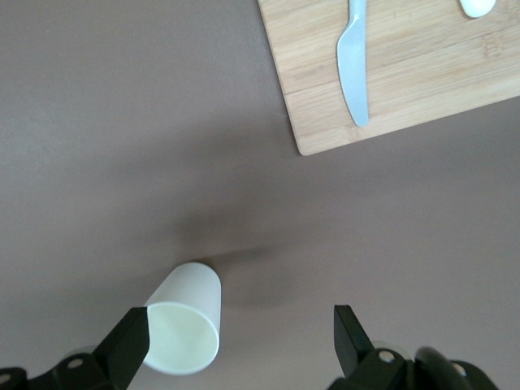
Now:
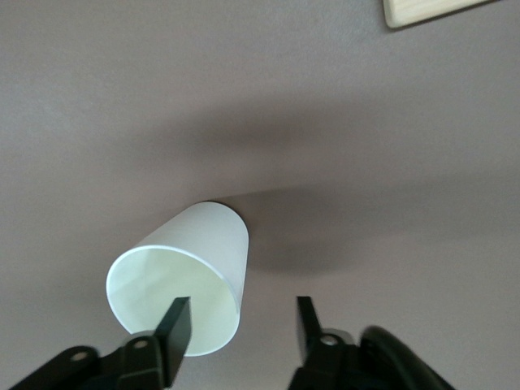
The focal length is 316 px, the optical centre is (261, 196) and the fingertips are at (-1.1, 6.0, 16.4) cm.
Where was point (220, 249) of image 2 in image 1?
[204, 299]
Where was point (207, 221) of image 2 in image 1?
[192, 279]
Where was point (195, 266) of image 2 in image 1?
[187, 313]
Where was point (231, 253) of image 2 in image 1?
[212, 300]
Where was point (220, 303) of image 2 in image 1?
[204, 334]
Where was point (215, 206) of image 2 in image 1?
[196, 266]
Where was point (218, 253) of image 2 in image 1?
[202, 302]
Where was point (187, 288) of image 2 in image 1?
[180, 328]
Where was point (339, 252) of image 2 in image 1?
[284, 290]
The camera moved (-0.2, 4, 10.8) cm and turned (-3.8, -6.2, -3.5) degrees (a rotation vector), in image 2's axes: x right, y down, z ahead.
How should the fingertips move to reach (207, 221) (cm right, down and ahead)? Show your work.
In image 1: (192, 279)
Lens distortion: small
Without the rotation = (192, 279) rotated by (3.8, 6.2, 3.5) degrees = (224, 252)
Parallax in y = 252 - 221 = 31 px
Pixels from centre = 252 - 196 = 56 px
Depth = (focal length × move down - pixels from centre × move ahead) / parallax = (316 × 4 - 56 × 10.8) / 31 = (1264 - 604.8) / 31 = 659.2 / 31 = 21.3 cm
Right of the camera = (x - centre x) × depth / focal length = (207 - 261) × 21.3 / 316 = -3.6 cm
Down from the camera = (y - centre y) × depth / focal length = (221 - 196) × 21.3 / 316 = 1.7 cm
Offset = (right, down, depth) - fingertips = (-3.6, 1.7, 21.3) - (-1.1, 6.0, 16.4) = (-2.5, -4.3, 4.9) cm
Would closing now pinch that exact spot? no
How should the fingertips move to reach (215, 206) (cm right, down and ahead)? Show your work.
In image 1: (196, 266)
Lens distortion: small
Without the rotation = (196, 266) rotated by (3.8, 6.2, 3.5) degrees = (228, 240)
Parallax in y = 240 - 206 = 34 px
Pixels from centre = 240 - 196 = 44 px
Depth = (focal length × move down - pixels from centre × move ahead) / parallax = (316 × 4 - 44 × 10.8) / 34 = (1264 - 475.2) / 34 = 788.8 / 34 = 23.2 cm
Right of the camera = (x - centre x) × depth / focal length = (215 - 261) × 23.2 / 316 = -3.4 cm
Down from the camera = (y - centre y) × depth / focal length = (206 - 196) × 23.2 / 316 = 0.7 cm
Offset = (right, down, depth) - fingertips = (-3.4, 0.7, 23.2) - (-1.1, 6.0, 16.4) = (-2.3, -5.3, 6.8) cm
Would closing now pinch that exact spot? no
